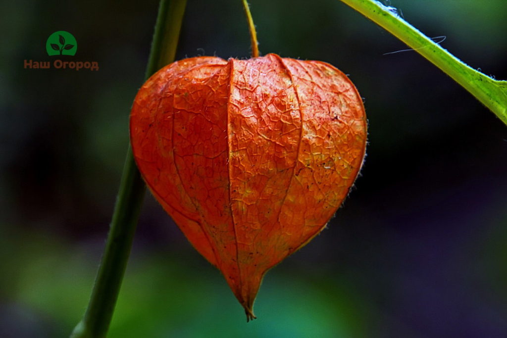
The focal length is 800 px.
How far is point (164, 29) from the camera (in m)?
0.160
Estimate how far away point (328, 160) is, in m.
0.158
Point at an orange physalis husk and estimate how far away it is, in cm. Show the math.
Pixel: (248, 155)
Edge pixels: (130, 123), (351, 184)
Size in the image = sqrt((351 - 130)^2 + (184 - 123)^2) = 229 px
Real size ≈ 4.5 cm
Distance from the camera = focal length * real size / size in the image = 800 * 4.5 / 229 = 15.7 cm
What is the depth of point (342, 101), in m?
0.161
